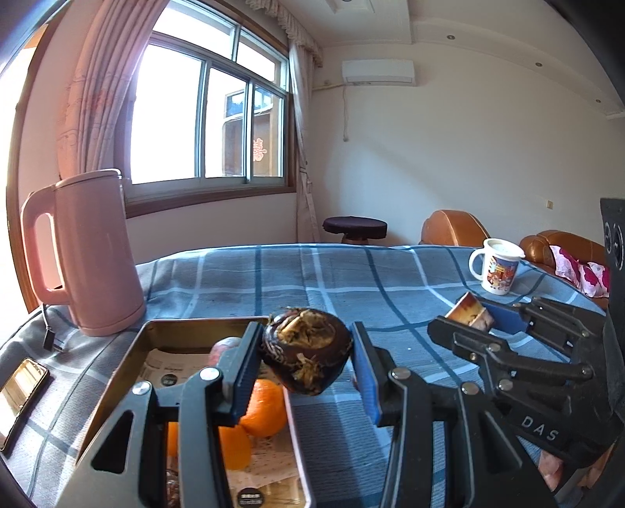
Is the surface at (298, 464) more in the foreground than the surface at (352, 113)?
yep
closest to cam between the surface at (391, 207) and the surface at (347, 380)? Use a full sentence.
Out of the surface at (391, 207) and the surface at (347, 380), closest to the camera is the surface at (347, 380).
How far is the surface at (147, 111) from me, looking through this camera? Use a full sentence.
The distance from the camera to the surface at (147, 111) is 0.85 m.
Checking: how far is the surface at (167, 92) from my camera right now? Use a full sentence.
The camera is separated from the surface at (167, 92) by 0.92 m.
What's the range from the camera to the surface at (435, 249)? Use a full sentence.
The z-distance from the camera to the surface at (435, 249) is 0.47 m.
